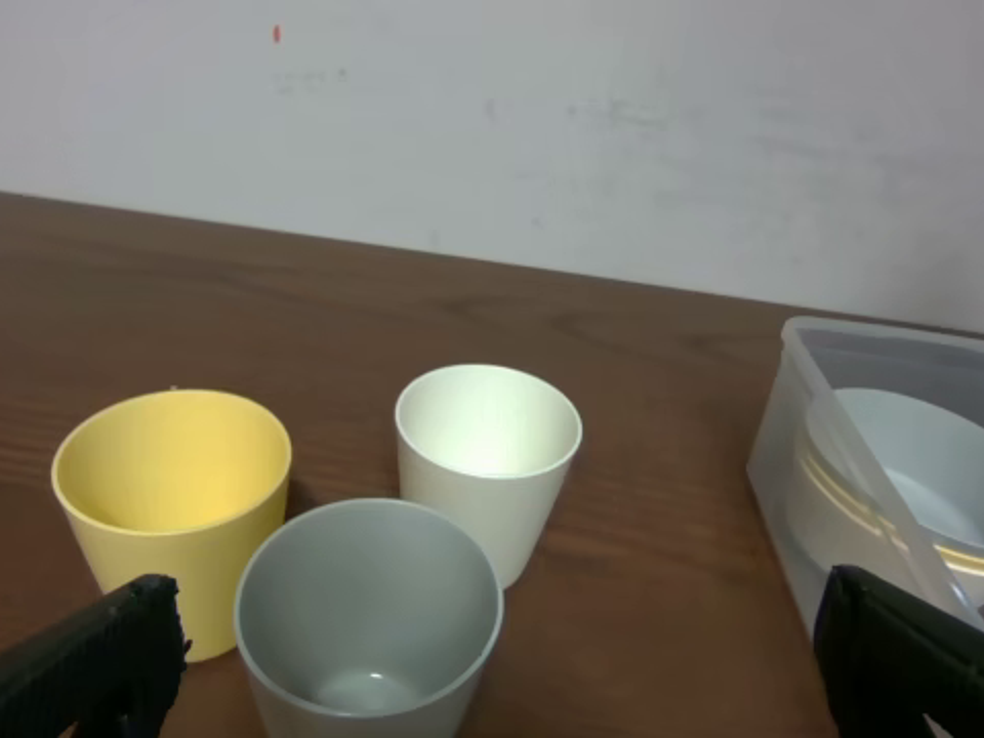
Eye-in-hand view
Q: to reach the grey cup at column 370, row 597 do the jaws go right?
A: No.
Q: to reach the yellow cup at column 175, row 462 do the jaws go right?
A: No.
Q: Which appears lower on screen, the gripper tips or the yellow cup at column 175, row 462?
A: The gripper tips.
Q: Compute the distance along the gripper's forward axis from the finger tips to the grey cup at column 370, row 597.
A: 10.9 cm.
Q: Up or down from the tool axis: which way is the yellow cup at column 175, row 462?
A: Down.
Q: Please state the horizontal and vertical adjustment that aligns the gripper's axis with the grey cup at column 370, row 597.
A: Left: 4.2 cm; down: 10.8 cm.
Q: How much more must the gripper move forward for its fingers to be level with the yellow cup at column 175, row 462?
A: 15.4 cm.
